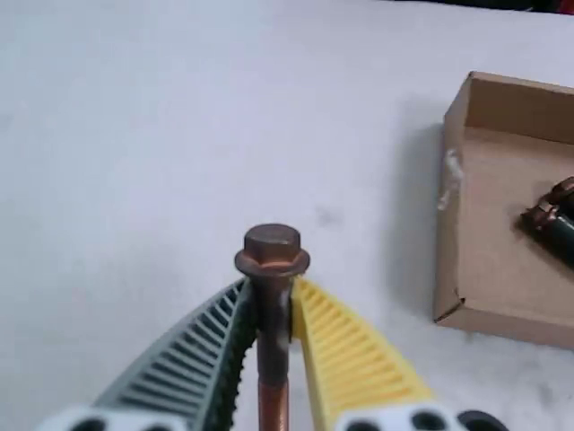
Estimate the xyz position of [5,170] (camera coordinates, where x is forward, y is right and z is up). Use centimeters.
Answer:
(27.3, -19.0, 3.1)

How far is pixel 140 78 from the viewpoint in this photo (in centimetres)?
31.7

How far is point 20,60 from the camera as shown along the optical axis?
324 millimetres

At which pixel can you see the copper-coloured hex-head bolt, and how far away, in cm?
(271, 257), 10.9 cm

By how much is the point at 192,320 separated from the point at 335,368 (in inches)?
1.47

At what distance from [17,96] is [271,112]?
192 mm

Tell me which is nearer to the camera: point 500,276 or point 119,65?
point 500,276

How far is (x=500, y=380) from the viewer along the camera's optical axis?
0.211 m

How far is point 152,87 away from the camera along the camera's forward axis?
0.312 metres

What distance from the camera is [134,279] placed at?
23.6 cm

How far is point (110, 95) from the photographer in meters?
0.307

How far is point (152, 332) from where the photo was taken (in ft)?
0.725

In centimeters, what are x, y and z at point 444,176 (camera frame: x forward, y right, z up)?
(25.0, 9.6, 2.5)

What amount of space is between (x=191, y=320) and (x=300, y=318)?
0.029m

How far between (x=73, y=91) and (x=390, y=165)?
0.796 feet

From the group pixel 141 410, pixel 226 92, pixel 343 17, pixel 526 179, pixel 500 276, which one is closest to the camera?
pixel 141 410

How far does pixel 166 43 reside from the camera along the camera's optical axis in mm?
337

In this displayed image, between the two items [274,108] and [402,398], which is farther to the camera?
[274,108]
